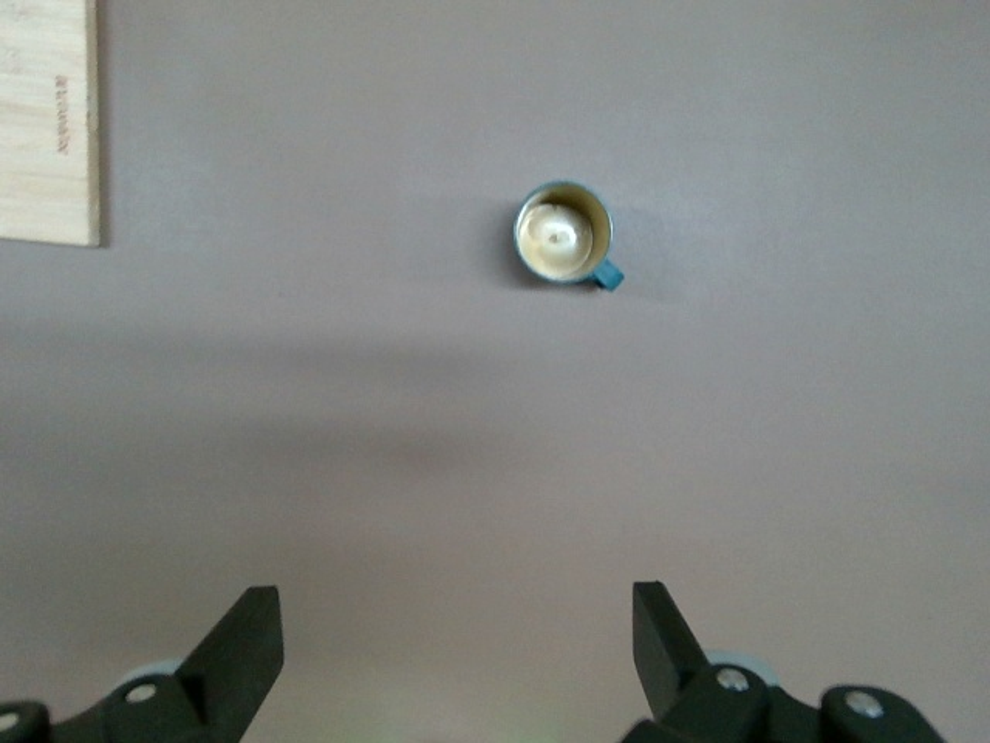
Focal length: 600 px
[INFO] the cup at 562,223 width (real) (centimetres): 9.0
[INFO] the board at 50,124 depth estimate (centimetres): 56.5
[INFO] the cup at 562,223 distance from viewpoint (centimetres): 57.5
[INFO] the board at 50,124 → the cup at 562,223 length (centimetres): 49.7
